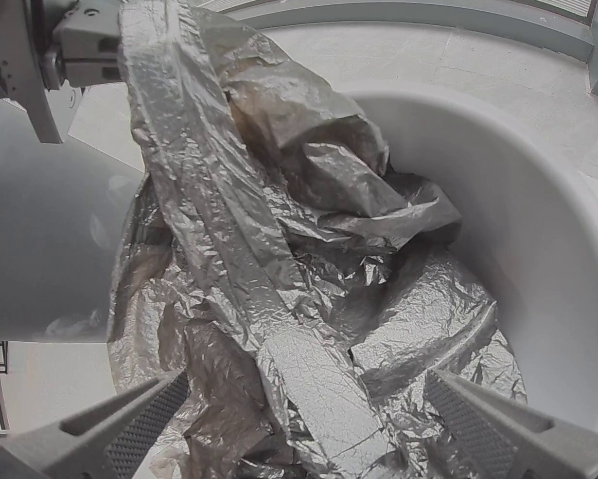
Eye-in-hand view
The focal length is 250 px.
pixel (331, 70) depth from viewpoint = 43.0 centimeters
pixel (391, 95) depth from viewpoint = 9.1 centimeters
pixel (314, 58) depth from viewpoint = 46.0 centimeters
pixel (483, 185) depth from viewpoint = 9.1 centimeters
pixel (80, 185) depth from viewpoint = 24.4 centimeters
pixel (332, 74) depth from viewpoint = 42.6 centimeters
